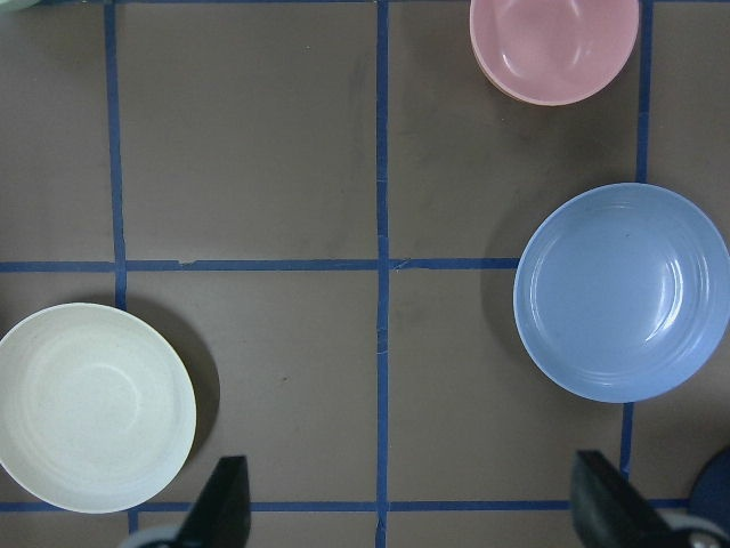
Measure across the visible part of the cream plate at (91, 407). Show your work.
Actual size ≈ 20.2 cm
Opposite edges: (98, 305), (98, 513)
Apparent size = 513 − 305 = 208 px
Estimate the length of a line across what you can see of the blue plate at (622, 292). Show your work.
Actual size ≈ 20.1 cm
Opposite edges: (621, 184), (621, 403)
Apparent size = 403 − 184 = 219 px
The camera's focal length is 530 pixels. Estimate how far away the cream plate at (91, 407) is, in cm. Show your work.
Distance from the camera = focal length × actual size ÷ apparent size = 530 × 20.2 ÷ 208 = 51.5 cm
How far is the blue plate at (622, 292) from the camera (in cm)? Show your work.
Distance from the camera = focal length × actual size ÷ apparent size = 530 × 20.1 ÷ 219 = 48.6 cm
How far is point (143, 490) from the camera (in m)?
0.503
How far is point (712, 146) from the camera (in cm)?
48.7
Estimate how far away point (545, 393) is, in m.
0.513
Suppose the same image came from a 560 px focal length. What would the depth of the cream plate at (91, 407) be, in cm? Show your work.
Distance from the camera = focal length × actual size ÷ apparent size = 560 × 20.2 ÷ 208 = 54.4 cm
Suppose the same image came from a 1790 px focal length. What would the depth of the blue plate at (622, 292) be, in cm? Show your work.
Distance from the camera = focal length × actual size ÷ apparent size = 1790 × 20.1 ÷ 219 = 164.3 cm
